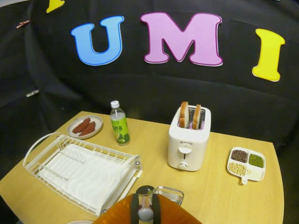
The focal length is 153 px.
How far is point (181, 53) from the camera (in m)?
0.540
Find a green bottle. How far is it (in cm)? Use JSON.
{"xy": [119, 123], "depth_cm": 55.6}
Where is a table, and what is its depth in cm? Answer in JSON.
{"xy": [227, 193], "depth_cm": 38.9}
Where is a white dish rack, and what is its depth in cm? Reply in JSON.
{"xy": [82, 170], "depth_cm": 51.2}
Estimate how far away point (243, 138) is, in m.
0.581
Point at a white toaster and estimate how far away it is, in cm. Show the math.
Location: (189, 139)
Opposite edges: (169, 137), (208, 139)
Apparent size = √((208 − 169)² + (139 − 137)²) = 39 px
True size ≈ 11.0 cm
Depth = focal length × true size ÷ apparent size = 153 × 11.0 ÷ 39 = 43.2 cm
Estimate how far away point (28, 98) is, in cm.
81.9
